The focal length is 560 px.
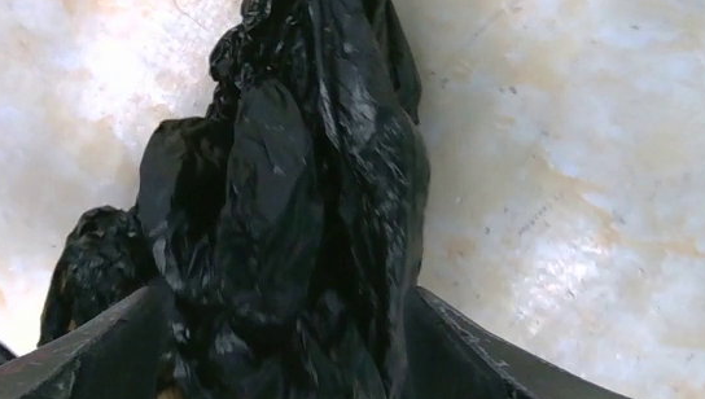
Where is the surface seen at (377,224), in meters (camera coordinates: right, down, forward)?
(0.007, 0.008, 0.175)

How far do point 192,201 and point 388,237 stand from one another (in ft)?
0.210

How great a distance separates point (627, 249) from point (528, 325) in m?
0.052

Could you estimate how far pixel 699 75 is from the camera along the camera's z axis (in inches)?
9.03

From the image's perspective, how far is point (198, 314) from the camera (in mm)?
173

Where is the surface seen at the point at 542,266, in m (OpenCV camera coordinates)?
(0.082, 0.029, 0.252)

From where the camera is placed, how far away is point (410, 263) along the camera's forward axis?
0.180m

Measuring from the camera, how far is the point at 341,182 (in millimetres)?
176

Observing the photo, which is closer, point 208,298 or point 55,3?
point 208,298

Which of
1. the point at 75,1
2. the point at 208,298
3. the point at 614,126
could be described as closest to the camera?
the point at 208,298

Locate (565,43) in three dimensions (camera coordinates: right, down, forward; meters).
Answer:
(0.084, -0.062, 0.235)

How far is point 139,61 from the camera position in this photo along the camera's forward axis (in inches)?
10.57

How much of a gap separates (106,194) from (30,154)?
51 mm

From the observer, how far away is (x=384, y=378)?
17.8 centimetres

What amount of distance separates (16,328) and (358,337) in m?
0.244

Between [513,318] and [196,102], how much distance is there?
7.03 inches

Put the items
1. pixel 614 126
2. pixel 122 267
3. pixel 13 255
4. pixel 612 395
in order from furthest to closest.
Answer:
pixel 13 255 > pixel 614 126 > pixel 122 267 > pixel 612 395

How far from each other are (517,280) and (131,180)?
19.4 cm

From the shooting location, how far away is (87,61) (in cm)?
27.4

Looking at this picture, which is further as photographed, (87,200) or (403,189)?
(87,200)

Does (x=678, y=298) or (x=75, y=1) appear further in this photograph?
(x=75, y=1)

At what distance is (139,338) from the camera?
0.394ft

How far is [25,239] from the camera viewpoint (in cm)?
29.8
